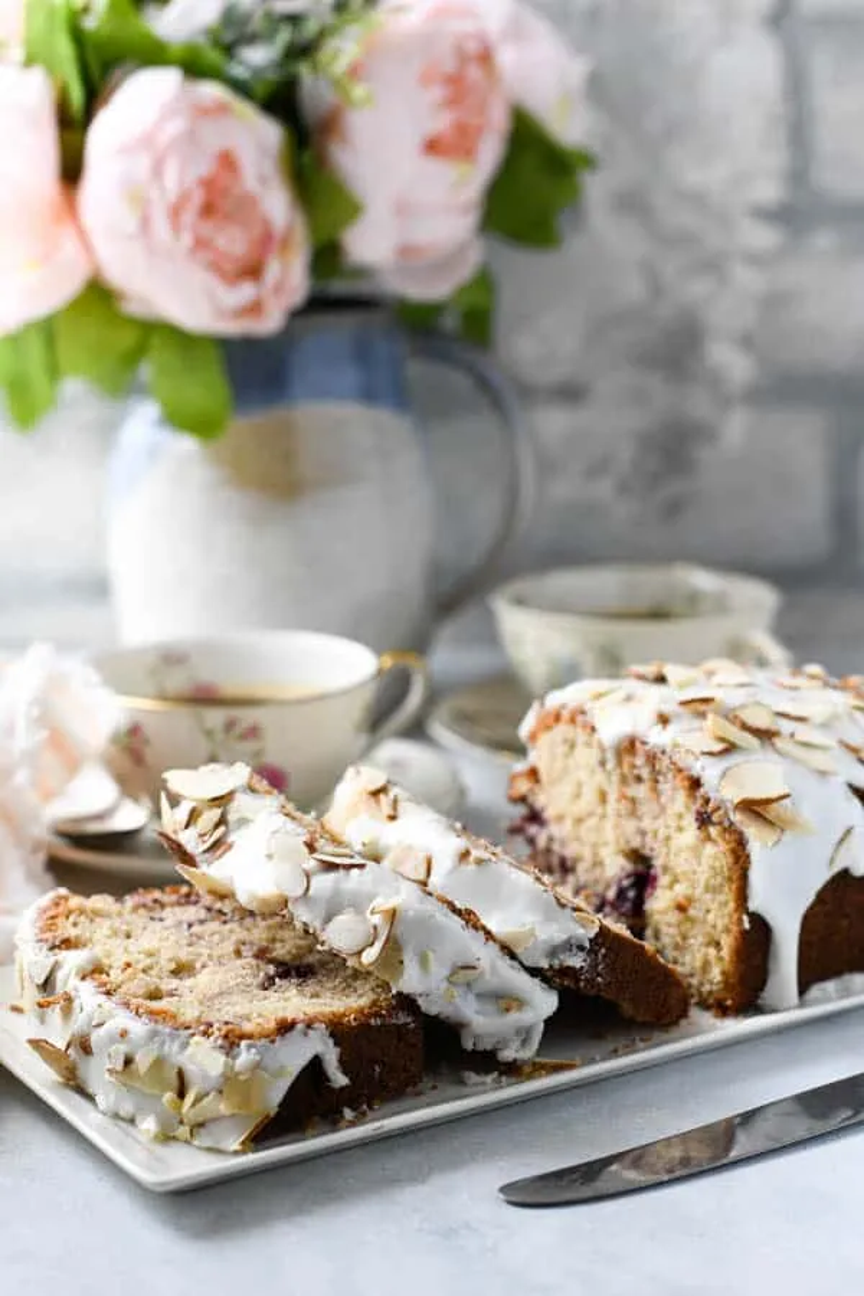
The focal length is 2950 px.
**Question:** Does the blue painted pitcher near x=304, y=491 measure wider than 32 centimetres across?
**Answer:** nope

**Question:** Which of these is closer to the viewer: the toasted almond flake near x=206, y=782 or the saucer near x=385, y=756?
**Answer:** the toasted almond flake

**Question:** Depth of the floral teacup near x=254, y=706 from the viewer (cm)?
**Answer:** 99.5 centimetres

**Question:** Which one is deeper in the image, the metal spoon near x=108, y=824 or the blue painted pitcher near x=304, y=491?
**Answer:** the blue painted pitcher

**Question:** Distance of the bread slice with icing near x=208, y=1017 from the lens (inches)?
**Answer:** 31.9 inches

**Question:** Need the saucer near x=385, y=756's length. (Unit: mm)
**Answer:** 142 millimetres

